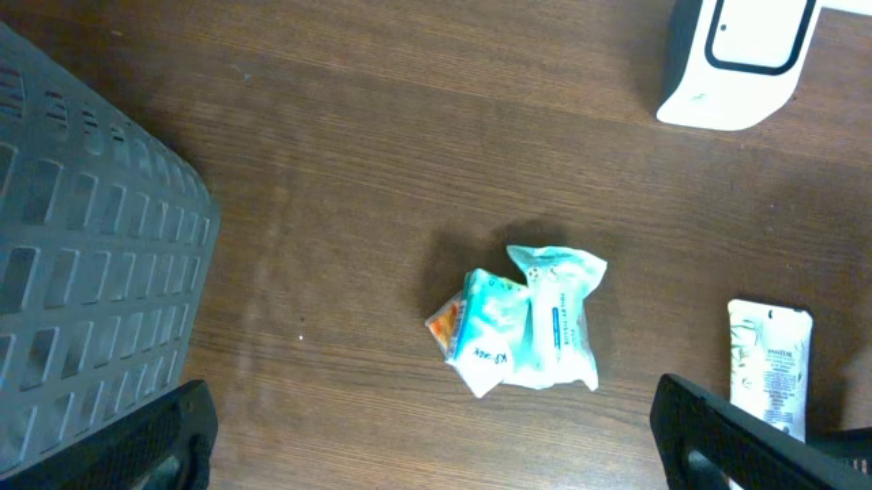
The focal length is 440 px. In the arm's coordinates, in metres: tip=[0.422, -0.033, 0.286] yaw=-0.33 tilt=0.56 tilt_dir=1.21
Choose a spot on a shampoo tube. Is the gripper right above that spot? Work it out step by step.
Shampoo tube: at (770, 328)
Where the gripper would land: (427, 321)
Gap right in the picture ≈ 0.304 m
Gap up in the picture ≈ -0.005 m
Picture right, in the arm's axes = (cos(yaw), sin(yaw)) = (cos(-0.33), sin(-0.33)) = (0.946, -0.324)
Picture up, in the arm's axes = (-sin(yaw), cos(yaw)) = (0.324, 0.946)
Move = gap right × picture right + gap up × picture up = 0.304 × (0.946, -0.324) + (-0.005) × (0.324, 0.946) = (0.286, -0.103) m
Target = tip + move = (0.422, -0.033) + (0.286, -0.103) = (0.708, -0.136) m
Length of the move = √(0.286² + (-0.103)²) = 0.304 m
Lined up (within 0.02 m)? 0.304 ≥ 0.02, so no
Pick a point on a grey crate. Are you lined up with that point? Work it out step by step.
Grey crate: at (111, 215)
Where the gripper would land: (427, 321)
Gap right in the picture ≈ -0.168 m
Gap up in the picture ≈ 0.061 m
Picture right, in the arm's axes = (cos(yaw), sin(yaw)) = (cos(-0.33), sin(-0.33)) = (0.946, -0.324)
Picture up, in the arm's axes = (-sin(yaw), cos(yaw)) = (0.324, 0.946)
Move = gap right × picture right + gap up × picture up = -0.168 × (0.946, -0.324) + 0.061 × (0.324, 0.946) = (-0.139, 0.112) m
Target = tip + move = (0.422, -0.033) + (-0.139, 0.112) = (0.283, 0.079) m
Length of the move = √((-0.139)² + 0.112²) = 0.179 m
Lined up (within 0.02 m)? 0.179 ≥ 0.02, so no
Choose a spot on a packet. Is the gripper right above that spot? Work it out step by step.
Packet: at (564, 271)
Where the gripper would land: (427, 321)
Gap right in the picture ≈ 0.108 m
Gap up in the picture ≈ 0.041 m
Picture right, in the arm's axes = (cos(yaw), sin(yaw)) = (cos(-0.33), sin(-0.33)) = (0.946, -0.324)
Picture up, in the arm's axes = (-sin(yaw), cos(yaw)) = (0.324, 0.946)
Move = gap right × picture right + gap up × picture up = 0.108 × (0.946, -0.324) + 0.041 × (0.324, 0.946) = (0.115, 0.004) m
Target = tip + move = (0.422, -0.033) + (0.115, 0.004) = (0.537, -0.029) m
Length of the move = √(0.115² + 0.004²) = 0.115 m
Lined up (within 0.02 m)? 0.115 ≥ 0.02, so no
